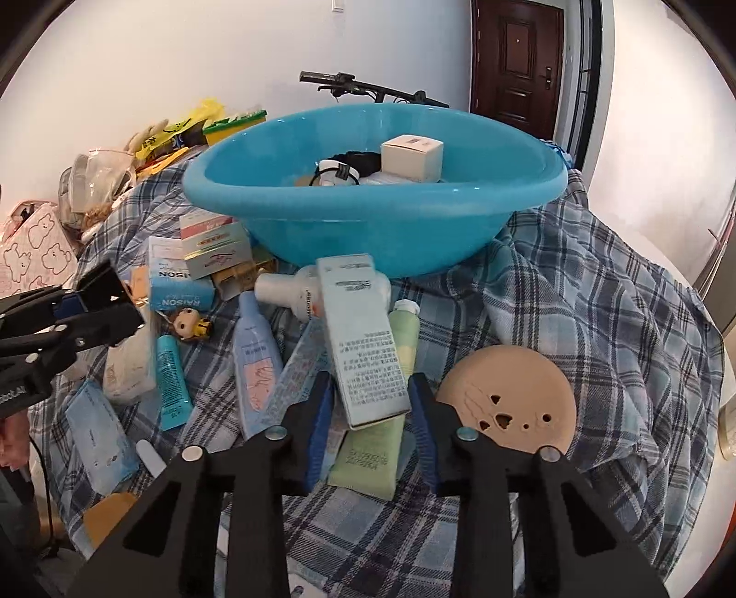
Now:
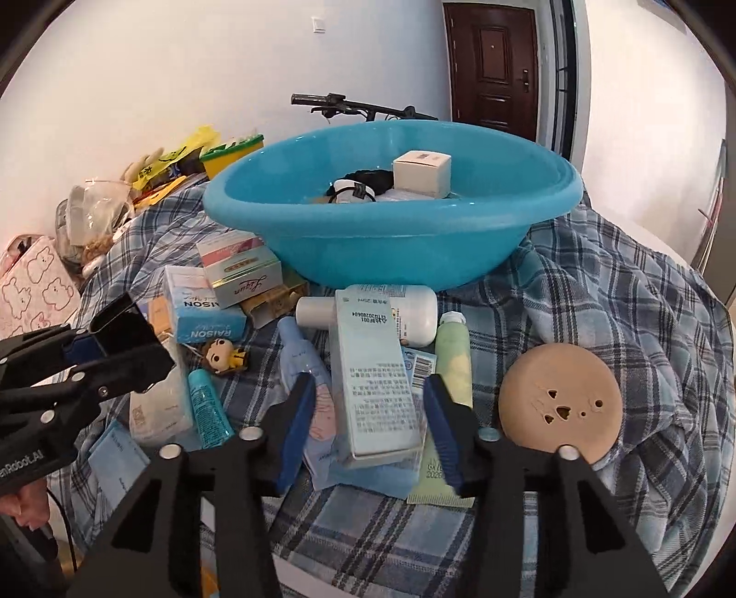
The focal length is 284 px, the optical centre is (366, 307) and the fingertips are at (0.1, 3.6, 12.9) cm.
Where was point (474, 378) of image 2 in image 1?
[419, 370]
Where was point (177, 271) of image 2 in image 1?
[158, 242]
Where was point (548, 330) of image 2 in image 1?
[507, 330]
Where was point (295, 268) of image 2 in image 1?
[267, 245]
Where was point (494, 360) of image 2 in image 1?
[445, 354]
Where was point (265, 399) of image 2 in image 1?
[220, 368]
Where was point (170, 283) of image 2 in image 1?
[151, 254]
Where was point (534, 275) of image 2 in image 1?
[502, 270]
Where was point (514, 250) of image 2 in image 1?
[489, 243]
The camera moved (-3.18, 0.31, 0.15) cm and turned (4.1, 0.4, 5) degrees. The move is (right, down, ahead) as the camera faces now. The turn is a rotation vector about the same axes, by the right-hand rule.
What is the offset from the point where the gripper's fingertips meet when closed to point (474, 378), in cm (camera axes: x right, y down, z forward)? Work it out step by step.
Match in image 1: (419, 370)
Lens distortion: too large to triangulate
Depth by eye ≈ 16.0 cm
Right of the camera ≈ 6.6 cm
Down from the camera ≈ 4.3 cm
Offset = (right, down, depth) - fingertips = (6.6, 4.3, 16.0) - (0.1, 3.6, 12.9) = (6.5, 0.7, 3.1) cm
Between the fingers? no
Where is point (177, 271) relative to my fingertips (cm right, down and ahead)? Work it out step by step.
Match in image 1: (158, 242)
Lens distortion: too large to triangulate
Depth by eye ≈ 20.6 cm
Right of the camera ≈ -16.5 cm
Down from the camera ≈ -3.1 cm
Offset = (right, down, depth) - fingertips = (-16.5, -3.1, 20.6) - (0.1, 3.6, 12.9) = (-16.6, -6.7, 7.7) cm
Between the fingers? no
